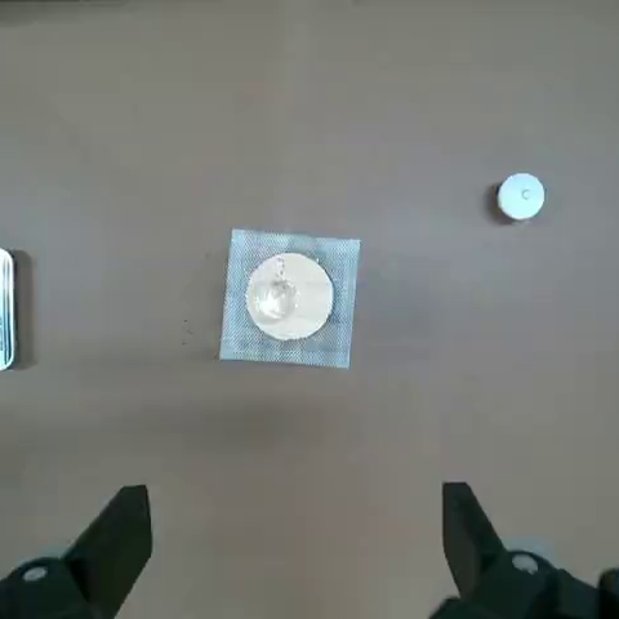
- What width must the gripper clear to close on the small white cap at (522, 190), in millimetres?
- 52 mm.
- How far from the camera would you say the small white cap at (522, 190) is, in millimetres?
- 563 mm.
